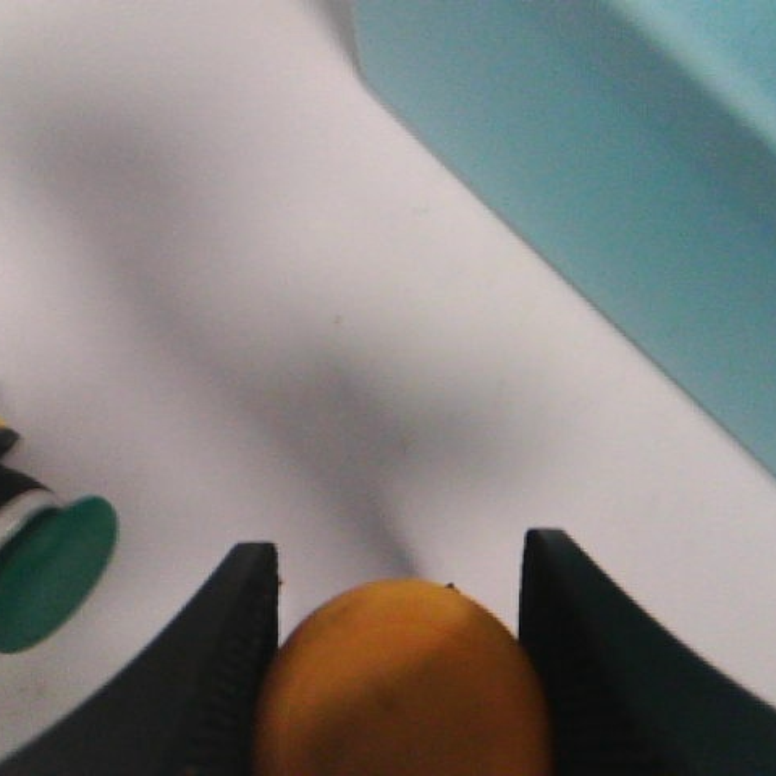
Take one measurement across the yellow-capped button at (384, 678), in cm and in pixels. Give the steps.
Actual size: about 3.3 cm
Opposite edges: (267, 678), (537, 678)
Size in pixels = 537 - 267 = 270 px
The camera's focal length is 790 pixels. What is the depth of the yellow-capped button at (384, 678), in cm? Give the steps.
Depth = focal length * actual size / size in pixels = 790 * 3.3 / 270 = 9.7 cm
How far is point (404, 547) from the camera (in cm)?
20.5
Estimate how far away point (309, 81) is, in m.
0.24
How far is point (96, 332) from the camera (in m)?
0.21
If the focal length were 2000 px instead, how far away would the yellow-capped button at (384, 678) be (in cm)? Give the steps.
Depth = focal length * actual size / size in pixels = 2000 * 3.3 / 270 = 24.4 cm
